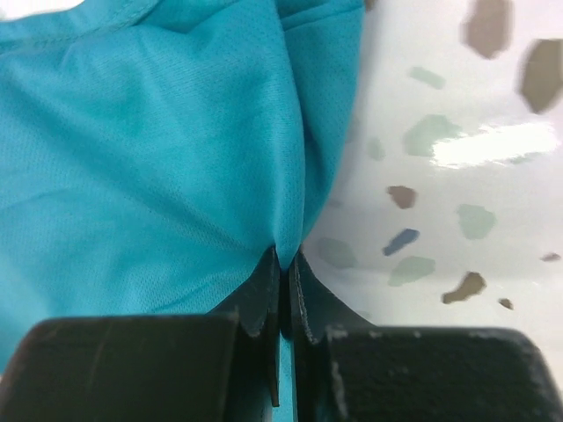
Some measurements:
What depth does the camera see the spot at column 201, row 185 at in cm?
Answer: 13.6 cm.
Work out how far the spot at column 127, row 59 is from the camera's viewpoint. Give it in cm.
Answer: 11.9 cm.
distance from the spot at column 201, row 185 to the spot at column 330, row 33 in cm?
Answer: 7.1 cm.
